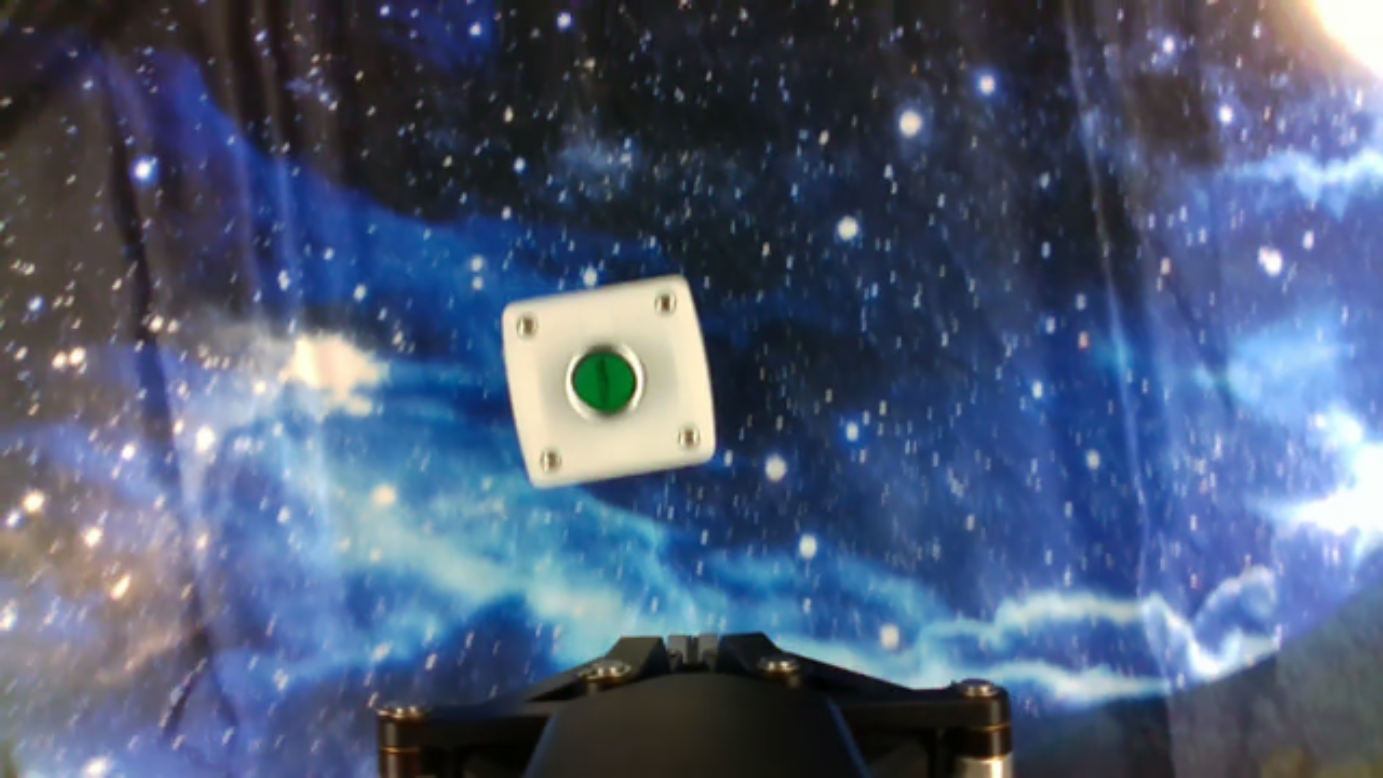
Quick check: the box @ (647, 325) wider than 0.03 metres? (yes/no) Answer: yes
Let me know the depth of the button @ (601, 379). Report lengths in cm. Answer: 36.2 centimetres
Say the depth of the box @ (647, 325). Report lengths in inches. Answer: 14.6 inches
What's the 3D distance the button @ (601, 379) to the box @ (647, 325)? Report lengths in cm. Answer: 2.8 centimetres
